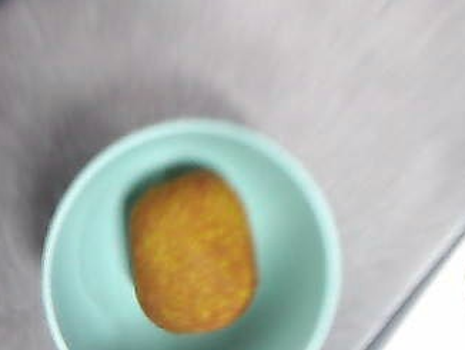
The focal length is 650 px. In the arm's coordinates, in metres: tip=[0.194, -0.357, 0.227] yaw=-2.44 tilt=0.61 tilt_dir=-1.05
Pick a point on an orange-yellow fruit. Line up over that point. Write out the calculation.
Orange-yellow fruit: at (193, 252)
Going straight down, the gripper lands at: (191, 281)
Error right in the image ≈ 0.001 m
Error up in the image ≈ 0.012 m
Image right, in the arm's axes = (cos(yaw), sin(yaw)) = (cos(-2.44), sin(-2.44)) = (-0.764, -0.645)
Image up, in the arm's axes = (-sin(yaw), cos(yaw)) = (0.645, -0.764)
Move = error right × image right + error up × image up = 0.001 × (-0.764, -0.645) + 0.012 × (0.645, -0.764) = (0.007, -0.010) m
Target = tip + move = (0.194, -0.357) + (0.007, -0.010) = (0.201, -0.367) m
Length of the move = √(0.007² + (-0.010)²) = 0.012 m
Lined up before the move (within 0.02 m)? 0.012 < 0.02, so yes
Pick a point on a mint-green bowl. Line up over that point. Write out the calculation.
Mint-green bowl: at (87, 329)
Going straight down, the gripper lands at: (191, 281)
Error right in the image ≈ -0.044 m
Error up in the image ≈ -0.021 m
Image right, in the arm's axes = (cos(yaw), sin(yaw)) = (cos(-2.44), sin(-2.44)) = (-0.764, -0.645)
Image up, in the arm's axes = (-sin(yaw), cos(yaw)) = (0.645, -0.764)
Move = error right × image right + error up × image up = -0.044 × (-0.764, -0.645) + (-0.021) × (0.645, -0.764) = (0.020, 0.044) m
Target = tip + move = (0.194, -0.357) + (0.020, 0.044) = (0.214, -0.313) m
Length of the move = √(0.020² + 0.044²) = 0.048 m
Lined up before the move (within 0.02 m)? 0.048 ≥ 0.02, so no
